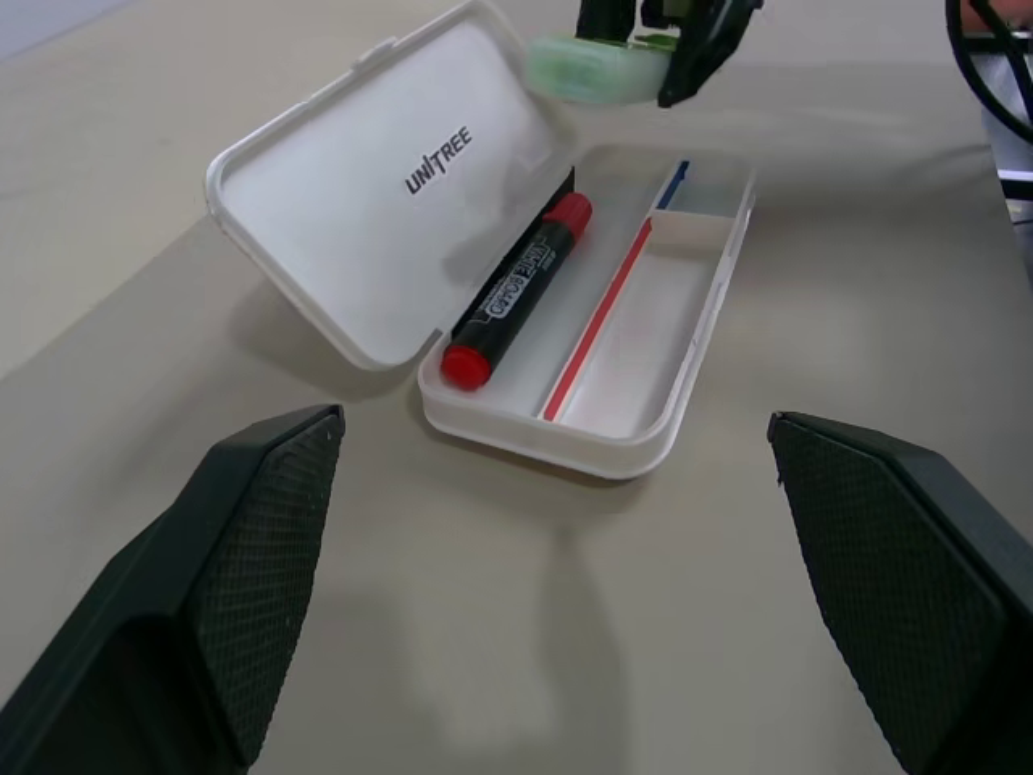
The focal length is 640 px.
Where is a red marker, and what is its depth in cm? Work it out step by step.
Pixel: (481, 339)
Edges: (500, 279), (537, 302)
Apparent span = √((537 − 500)² + (302 − 279)²) = 44 px
Actual span ≈ 1.7 cm
Distance from the camera = focal length × actual span ÷ apparent span = 640 × 1.7 ÷ 44 = 24.7 cm
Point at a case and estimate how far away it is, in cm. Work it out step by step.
Pixel: (378, 201)
Edges: (290, 110), (701, 363)
Apparent span = √((701 − 290)² + (363 − 110)²) = 483 px
Actual span ≈ 16.1 cm
Distance from the camera = focal length × actual span ÷ apparent span = 640 × 16.1 ÷ 483 = 21.3 cm
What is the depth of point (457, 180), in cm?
25.1
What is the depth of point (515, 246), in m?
0.267
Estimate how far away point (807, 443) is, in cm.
9.2
